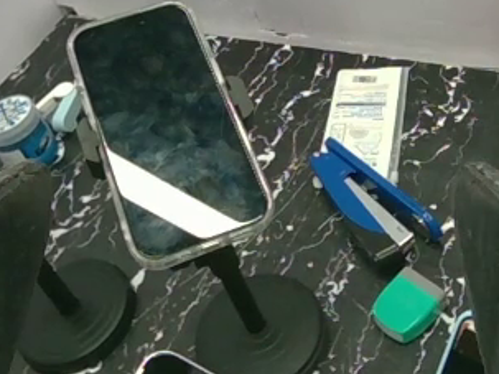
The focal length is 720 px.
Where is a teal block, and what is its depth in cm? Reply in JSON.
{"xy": [405, 303], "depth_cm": 57.2}
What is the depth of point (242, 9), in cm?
91.6
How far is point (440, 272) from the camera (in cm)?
61.0
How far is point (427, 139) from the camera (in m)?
0.728
